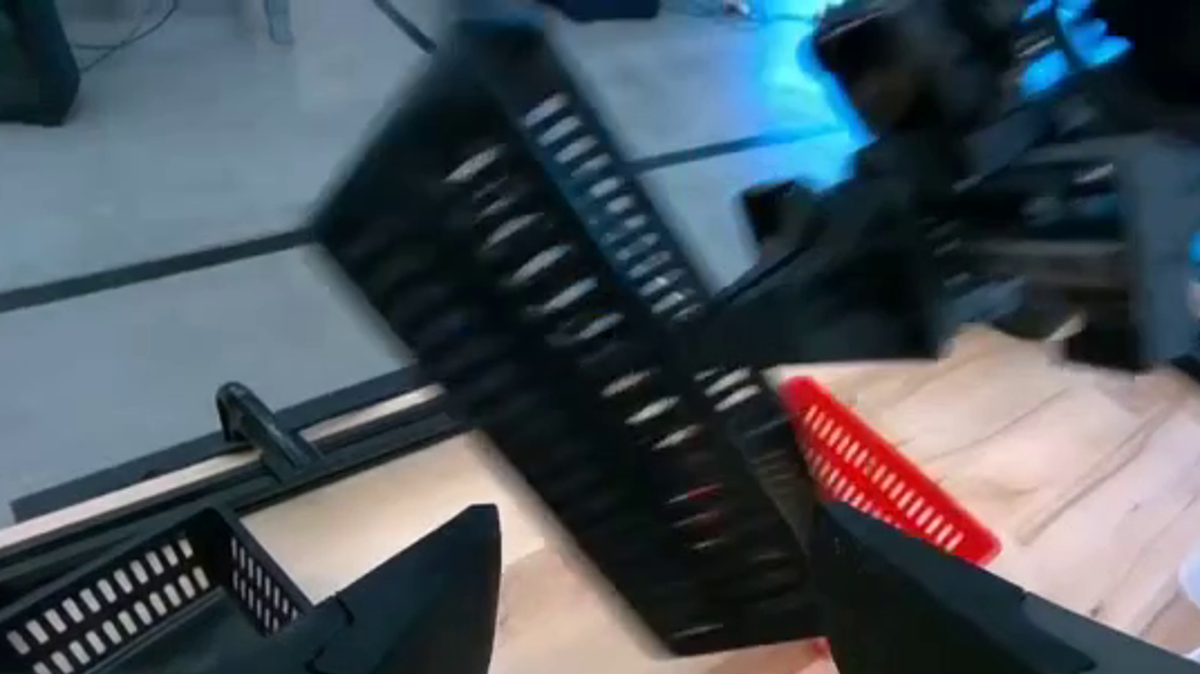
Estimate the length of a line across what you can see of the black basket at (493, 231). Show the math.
Actual span ~ 14.9 cm
Edge pixels: (406, 100), (772, 641)
Apparent span = sqrt((772 - 406)**2 + (641 - 100)**2) = 653 px
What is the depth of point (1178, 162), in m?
0.169
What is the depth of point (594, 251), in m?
0.143
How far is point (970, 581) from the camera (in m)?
0.078
